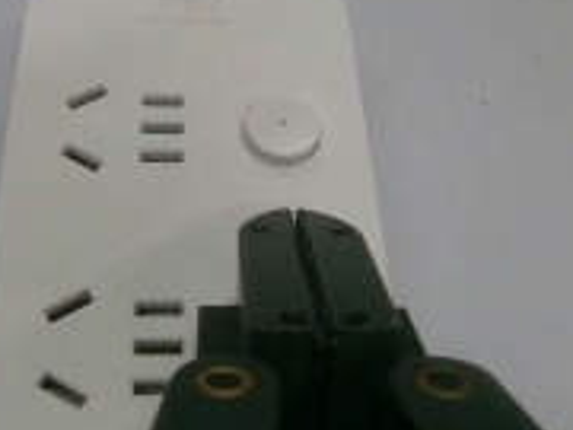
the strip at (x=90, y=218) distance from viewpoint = 115 mm.
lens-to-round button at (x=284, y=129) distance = 128 mm.
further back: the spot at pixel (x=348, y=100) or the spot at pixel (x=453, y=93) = The spot at pixel (x=453, y=93).
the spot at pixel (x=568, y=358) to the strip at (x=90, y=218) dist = 103 mm.
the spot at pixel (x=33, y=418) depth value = 98 mm.
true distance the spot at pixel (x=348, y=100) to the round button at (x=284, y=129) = 17 mm.
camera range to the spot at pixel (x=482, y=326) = 151 mm.
